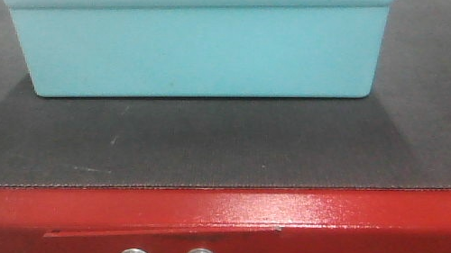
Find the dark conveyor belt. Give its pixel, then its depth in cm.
(440, 96), 39.4 cm
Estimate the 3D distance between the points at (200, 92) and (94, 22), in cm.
10.8
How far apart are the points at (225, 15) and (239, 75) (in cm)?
5.5
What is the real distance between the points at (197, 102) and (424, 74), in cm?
22.9
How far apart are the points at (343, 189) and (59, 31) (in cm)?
25.5
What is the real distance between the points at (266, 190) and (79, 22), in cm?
20.4
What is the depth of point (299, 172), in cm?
29.7
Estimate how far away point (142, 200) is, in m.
0.28
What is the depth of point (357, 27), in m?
0.36
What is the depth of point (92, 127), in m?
0.36
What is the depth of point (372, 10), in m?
0.35
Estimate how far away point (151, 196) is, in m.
0.28
